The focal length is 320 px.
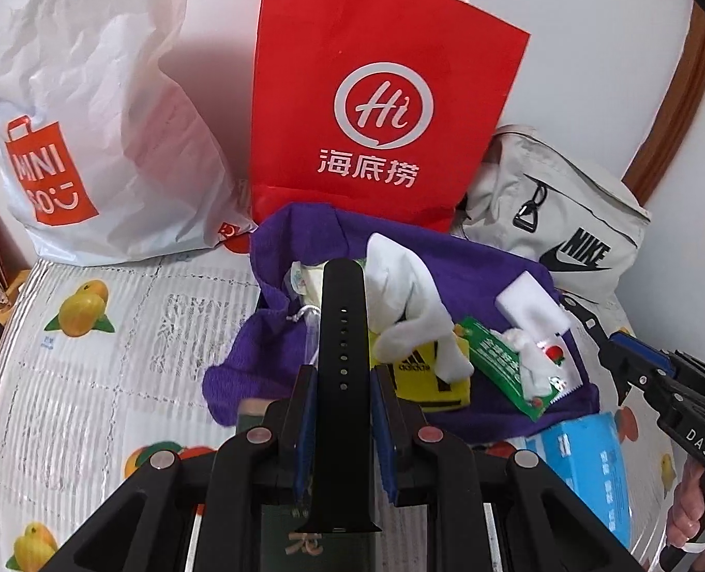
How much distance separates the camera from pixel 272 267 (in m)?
0.258

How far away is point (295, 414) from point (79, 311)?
0.275 metres

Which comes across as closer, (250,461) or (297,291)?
(250,461)

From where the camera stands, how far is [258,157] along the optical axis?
279 mm

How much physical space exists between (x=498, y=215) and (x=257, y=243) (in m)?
0.283

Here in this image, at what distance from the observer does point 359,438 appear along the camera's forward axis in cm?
10.6

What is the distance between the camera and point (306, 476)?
75 millimetres

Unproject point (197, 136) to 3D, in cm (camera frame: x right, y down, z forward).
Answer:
(-13.2, -13.0, 22.9)

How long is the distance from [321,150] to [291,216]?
2.90 inches

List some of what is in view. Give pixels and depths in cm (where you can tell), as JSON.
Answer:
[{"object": "red bag", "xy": [378, 105], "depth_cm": 24.0}, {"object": "black strap", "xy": [342, 328], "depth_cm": 13.5}, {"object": "white bag", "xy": [89, 130]}]

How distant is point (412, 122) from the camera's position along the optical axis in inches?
9.95

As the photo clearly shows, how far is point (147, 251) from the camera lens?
0.246 m

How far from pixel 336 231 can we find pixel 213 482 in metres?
0.284

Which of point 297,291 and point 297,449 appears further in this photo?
point 297,291

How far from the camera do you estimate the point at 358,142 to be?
10.61 inches

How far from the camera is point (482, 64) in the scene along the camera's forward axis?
0.679ft

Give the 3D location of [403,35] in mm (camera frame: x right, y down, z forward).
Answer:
(42, -197, 191)

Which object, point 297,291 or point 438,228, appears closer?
point 297,291
